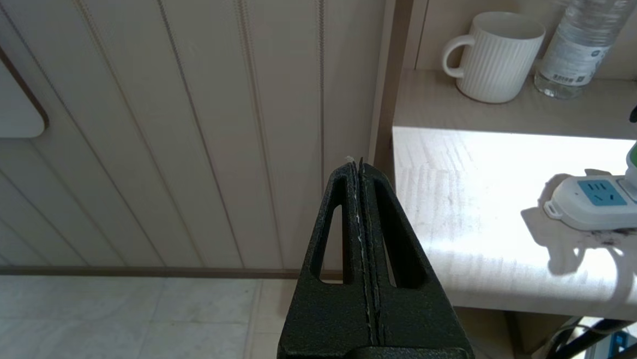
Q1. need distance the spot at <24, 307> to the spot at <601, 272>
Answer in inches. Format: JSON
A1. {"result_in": 56.1}

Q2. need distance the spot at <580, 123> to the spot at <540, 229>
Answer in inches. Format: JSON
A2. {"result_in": 8.4}

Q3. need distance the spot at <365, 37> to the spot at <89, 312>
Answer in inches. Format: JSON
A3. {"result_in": 42.9}

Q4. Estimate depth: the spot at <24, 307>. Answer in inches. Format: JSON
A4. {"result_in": 42.8}

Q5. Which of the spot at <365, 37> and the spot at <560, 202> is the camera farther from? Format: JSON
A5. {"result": "spot at <365, 37>"}

